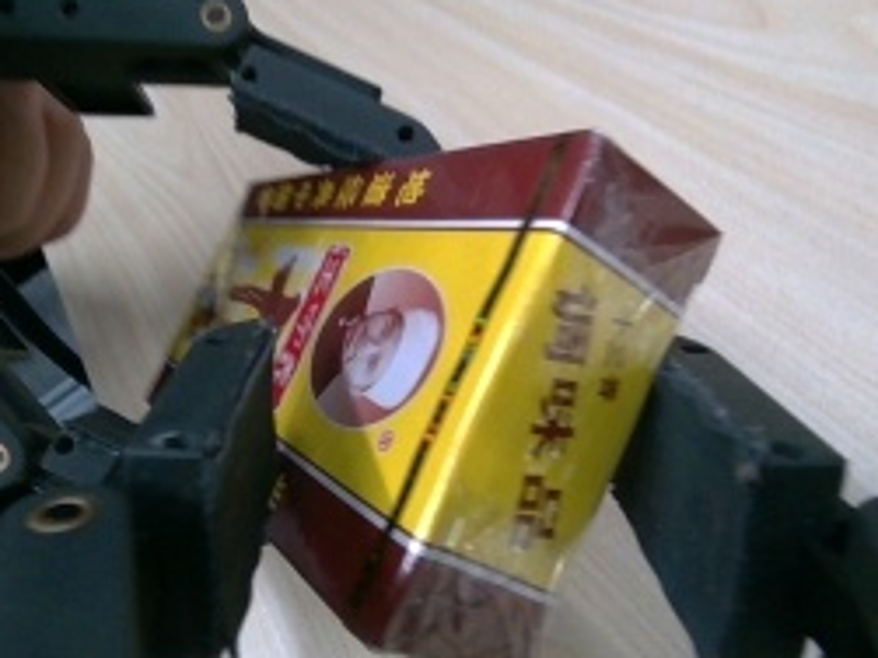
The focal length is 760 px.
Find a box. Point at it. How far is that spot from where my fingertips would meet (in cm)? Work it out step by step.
Where the fingertips would meet: pixel (429, 366), depth: about 11.2 cm
Box: pixel (470, 278), depth: about 9.5 cm
Ahead = object depth - fingertip depth = 9.5 - 11.2 = -1.7 cm
Right of the fingertips: about 0.4 cm
Down from the fingertips: about -1.2 cm
Total distance = sqrt(ahead^2 + right^2 + down^2) = sqrt((-1.7)^2 + 0.4^2 + (-1.2)^2) = 2.1 cm
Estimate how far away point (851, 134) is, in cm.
19.3
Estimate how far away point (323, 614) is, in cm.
17.6
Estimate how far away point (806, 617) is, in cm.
7.2
